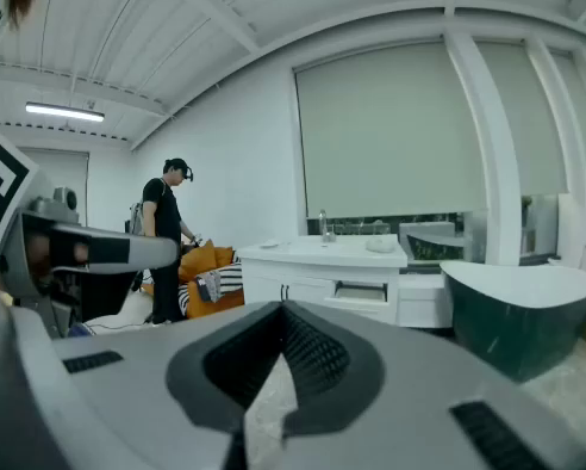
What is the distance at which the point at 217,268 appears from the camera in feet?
4.978

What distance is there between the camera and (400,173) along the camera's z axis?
128.4 centimetres

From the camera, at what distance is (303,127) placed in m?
1.542

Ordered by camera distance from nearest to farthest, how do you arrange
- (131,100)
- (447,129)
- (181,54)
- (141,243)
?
(141,243) < (447,129) < (181,54) < (131,100)

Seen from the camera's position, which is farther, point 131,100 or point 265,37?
point 131,100

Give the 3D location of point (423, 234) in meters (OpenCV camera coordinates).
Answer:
(1.482, 0.036, 1.826)

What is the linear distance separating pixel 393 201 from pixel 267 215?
3.595ft

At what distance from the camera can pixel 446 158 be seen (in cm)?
111.1

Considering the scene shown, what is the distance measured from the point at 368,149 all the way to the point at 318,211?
69.7 cm

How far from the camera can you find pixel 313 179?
158.8 cm

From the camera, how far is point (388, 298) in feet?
2.843

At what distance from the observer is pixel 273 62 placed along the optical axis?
137.2cm

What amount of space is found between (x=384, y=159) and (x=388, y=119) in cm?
35.5

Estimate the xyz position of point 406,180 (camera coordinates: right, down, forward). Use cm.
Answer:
(92.2, -40.8, 127.5)

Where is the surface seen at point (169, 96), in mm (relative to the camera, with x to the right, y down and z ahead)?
(-1805, -1954, 1805)

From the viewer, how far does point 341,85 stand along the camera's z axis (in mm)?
1321

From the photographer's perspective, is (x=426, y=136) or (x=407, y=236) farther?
(x=407, y=236)

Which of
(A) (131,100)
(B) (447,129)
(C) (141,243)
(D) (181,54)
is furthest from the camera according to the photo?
(A) (131,100)

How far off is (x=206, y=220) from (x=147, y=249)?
2.076 meters

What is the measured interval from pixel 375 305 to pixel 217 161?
1.977 meters

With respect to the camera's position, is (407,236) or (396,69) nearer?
(396,69)

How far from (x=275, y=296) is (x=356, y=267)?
0.543m

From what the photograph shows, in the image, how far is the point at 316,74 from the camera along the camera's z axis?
138.7cm
